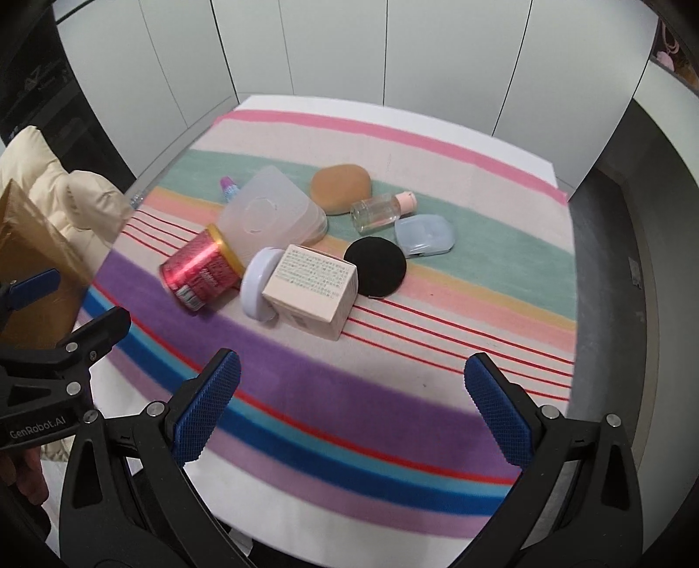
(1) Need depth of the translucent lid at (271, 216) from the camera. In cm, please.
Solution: About 21.5 cm
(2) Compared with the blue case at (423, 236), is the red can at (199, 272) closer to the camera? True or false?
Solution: True
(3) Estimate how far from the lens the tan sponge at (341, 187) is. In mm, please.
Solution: About 255 mm
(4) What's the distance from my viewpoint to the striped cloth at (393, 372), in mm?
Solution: About 193 mm
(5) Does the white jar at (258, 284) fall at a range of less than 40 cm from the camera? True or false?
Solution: True
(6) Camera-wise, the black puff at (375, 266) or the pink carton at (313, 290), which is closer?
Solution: The pink carton
